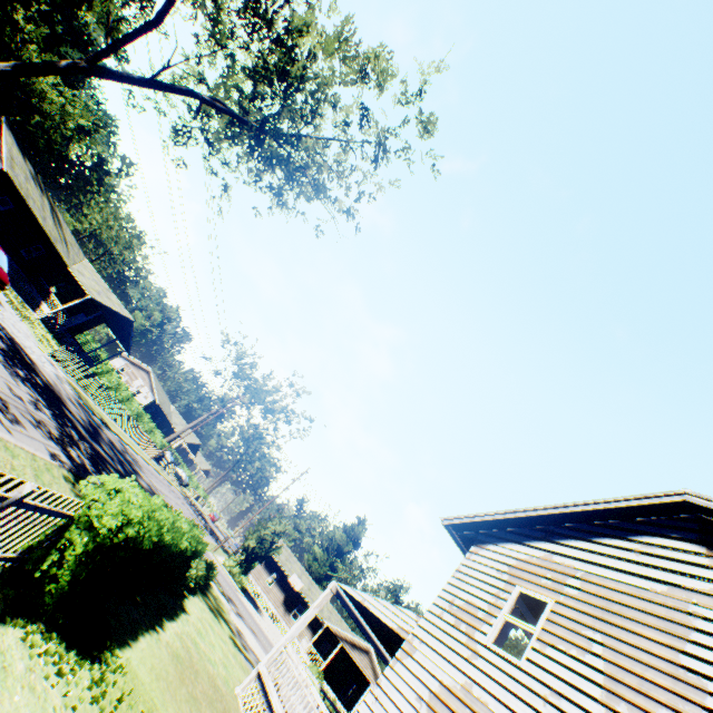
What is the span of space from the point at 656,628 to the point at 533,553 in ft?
10.3

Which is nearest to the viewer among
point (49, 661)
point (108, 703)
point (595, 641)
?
point (49, 661)

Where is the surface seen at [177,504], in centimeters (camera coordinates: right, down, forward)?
(-1735, 1432, 3459)

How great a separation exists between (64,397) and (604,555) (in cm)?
2320

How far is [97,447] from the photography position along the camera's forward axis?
17.6m

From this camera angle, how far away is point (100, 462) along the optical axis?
16047 mm

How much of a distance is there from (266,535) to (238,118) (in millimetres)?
35105

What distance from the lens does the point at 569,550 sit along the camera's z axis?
29.3 ft

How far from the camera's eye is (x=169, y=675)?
8031mm

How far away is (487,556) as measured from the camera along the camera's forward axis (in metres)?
10.4

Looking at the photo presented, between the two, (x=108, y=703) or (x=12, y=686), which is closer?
(x=12, y=686)

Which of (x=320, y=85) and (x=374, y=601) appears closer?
(x=374, y=601)

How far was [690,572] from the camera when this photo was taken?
22.9ft

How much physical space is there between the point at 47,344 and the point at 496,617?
31.9 meters

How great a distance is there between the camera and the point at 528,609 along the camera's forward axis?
36.9 ft

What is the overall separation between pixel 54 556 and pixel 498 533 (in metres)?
10.7

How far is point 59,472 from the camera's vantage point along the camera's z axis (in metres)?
9.89

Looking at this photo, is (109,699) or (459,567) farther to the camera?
(459,567)

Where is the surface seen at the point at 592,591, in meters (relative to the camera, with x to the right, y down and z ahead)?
(5.13, 5.11, 7.77)

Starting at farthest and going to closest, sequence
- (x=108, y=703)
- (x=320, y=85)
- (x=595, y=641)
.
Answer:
1. (x=320, y=85)
2. (x=595, y=641)
3. (x=108, y=703)

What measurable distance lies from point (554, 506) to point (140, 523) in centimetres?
980

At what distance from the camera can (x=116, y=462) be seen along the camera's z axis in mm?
19516

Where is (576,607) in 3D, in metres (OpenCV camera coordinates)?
(4.73, 5.40, 7.66)
